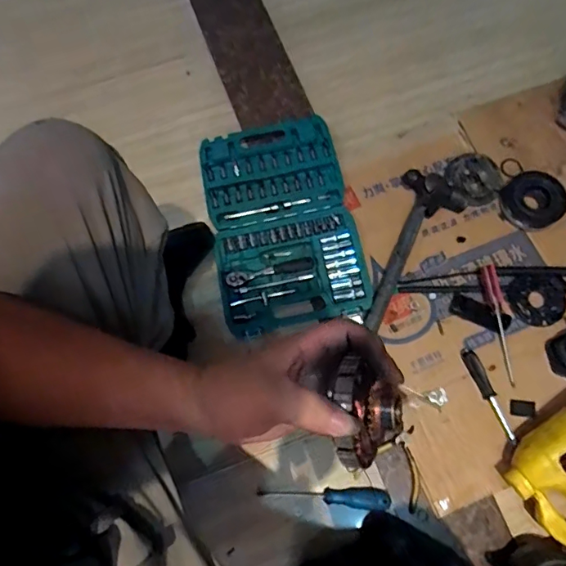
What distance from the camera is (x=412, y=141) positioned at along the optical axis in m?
0.977

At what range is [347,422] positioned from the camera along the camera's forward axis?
0.987 feet

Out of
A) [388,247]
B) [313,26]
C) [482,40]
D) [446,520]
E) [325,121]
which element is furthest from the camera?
[313,26]

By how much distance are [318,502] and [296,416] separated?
0.521 metres

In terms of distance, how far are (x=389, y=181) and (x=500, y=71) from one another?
38.4cm

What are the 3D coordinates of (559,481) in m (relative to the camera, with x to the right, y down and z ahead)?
(0.378, 0.272, 0.661)

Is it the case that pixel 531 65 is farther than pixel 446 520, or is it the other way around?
pixel 531 65

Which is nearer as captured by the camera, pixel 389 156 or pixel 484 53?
pixel 389 156

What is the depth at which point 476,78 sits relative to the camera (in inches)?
41.21

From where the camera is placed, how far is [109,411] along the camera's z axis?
1.143 ft

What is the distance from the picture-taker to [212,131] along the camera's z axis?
3.252 feet

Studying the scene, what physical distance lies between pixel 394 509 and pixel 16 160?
0.697 m

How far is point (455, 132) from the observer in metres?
0.975

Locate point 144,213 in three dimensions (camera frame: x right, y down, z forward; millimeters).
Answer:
(-135, -68, 471)

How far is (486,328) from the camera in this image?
818 millimetres

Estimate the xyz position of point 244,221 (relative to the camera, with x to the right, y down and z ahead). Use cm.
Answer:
(-7.0, -11.4, 88.9)

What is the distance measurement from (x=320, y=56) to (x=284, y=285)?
627 mm

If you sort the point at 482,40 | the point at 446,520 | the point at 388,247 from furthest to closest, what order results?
1. the point at 482,40
2. the point at 388,247
3. the point at 446,520

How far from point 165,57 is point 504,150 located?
751 millimetres

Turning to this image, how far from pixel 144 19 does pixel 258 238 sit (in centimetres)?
64.0

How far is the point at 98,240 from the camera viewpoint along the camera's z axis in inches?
16.32

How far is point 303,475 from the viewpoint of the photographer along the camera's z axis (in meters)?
0.755

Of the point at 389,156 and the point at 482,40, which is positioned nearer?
the point at 389,156
